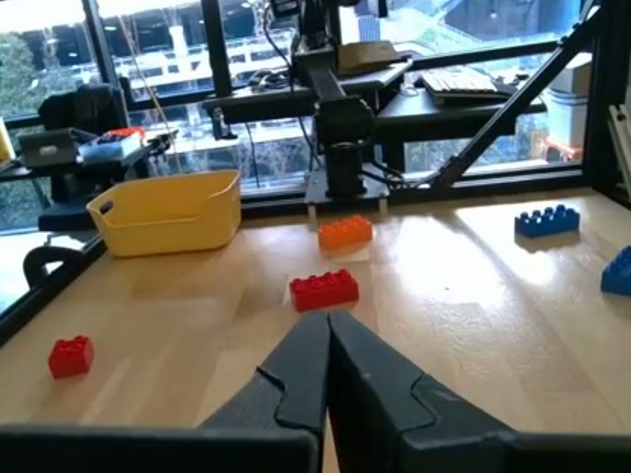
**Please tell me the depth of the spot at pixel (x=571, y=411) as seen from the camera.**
Its depth is about 33.1 cm.

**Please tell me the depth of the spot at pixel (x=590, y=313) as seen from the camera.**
Its depth is about 43.7 cm.

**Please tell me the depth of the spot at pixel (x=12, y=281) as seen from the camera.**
Its depth is about 316.3 cm.

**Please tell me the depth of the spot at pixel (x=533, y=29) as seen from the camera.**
Its depth is about 325.2 cm.

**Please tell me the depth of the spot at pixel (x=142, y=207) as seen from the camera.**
Its depth is about 75.8 cm.

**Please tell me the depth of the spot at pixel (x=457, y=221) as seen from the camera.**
Its depth is about 67.6 cm.

